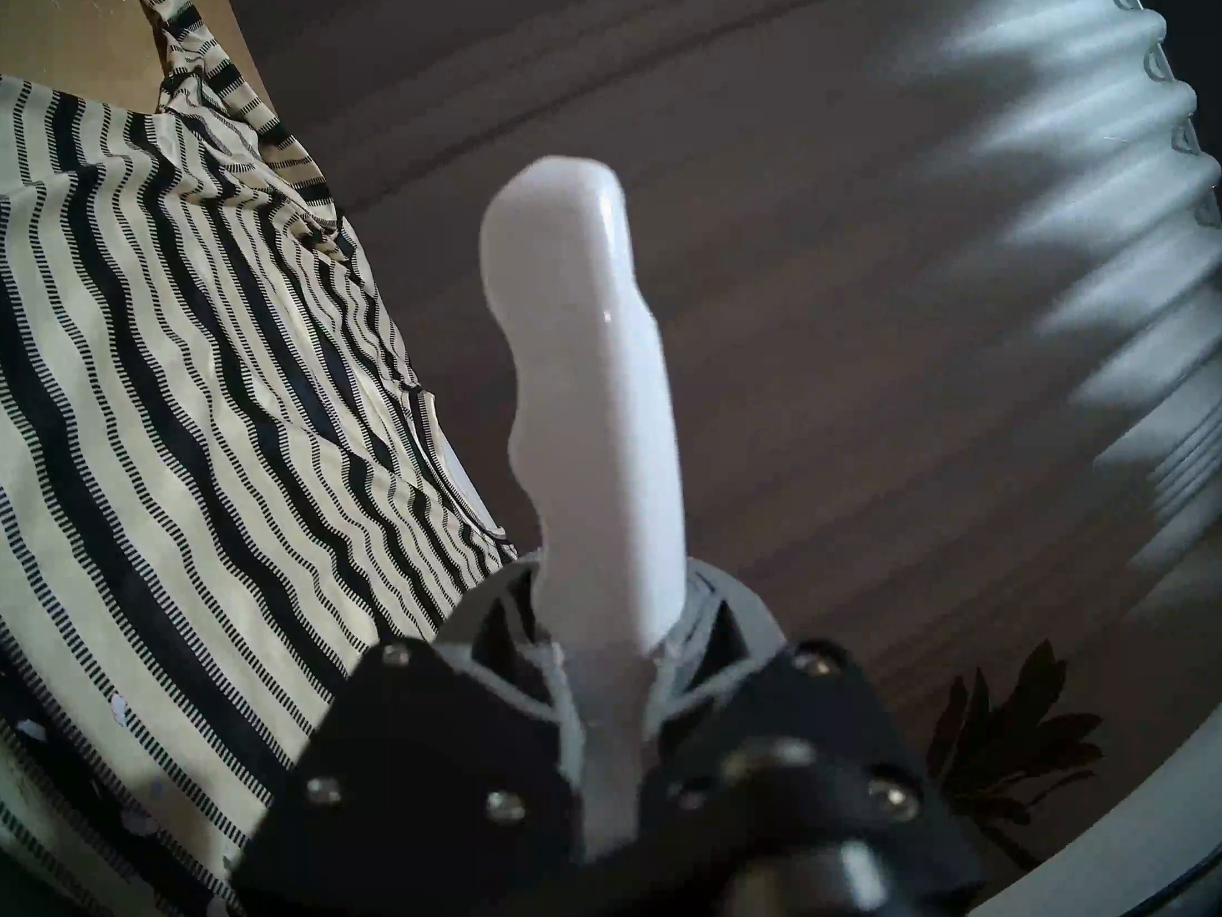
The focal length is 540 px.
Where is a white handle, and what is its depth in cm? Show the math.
Pixel: (594, 456)
Opposite edges: (549, 157), (625, 664)
Apparent size = √((625 - 549)² + (664 - 157)²) = 513 px
True size ≈ 8.1 cm
Depth = focal length · true size / apparent size = 540 · 8.1 / 513 = 8.5 cm
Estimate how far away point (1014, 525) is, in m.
1.235
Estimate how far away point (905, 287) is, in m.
1.150
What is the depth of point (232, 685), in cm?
15.8
